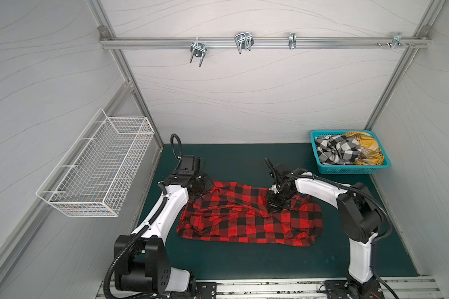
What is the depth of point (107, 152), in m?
0.768
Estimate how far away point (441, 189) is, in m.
0.748
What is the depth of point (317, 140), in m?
1.164
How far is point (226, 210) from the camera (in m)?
0.957
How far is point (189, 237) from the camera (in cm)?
88.0
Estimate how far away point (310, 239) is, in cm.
86.0
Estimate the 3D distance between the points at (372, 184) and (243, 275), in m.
0.771
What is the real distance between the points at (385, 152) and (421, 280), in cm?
56.4
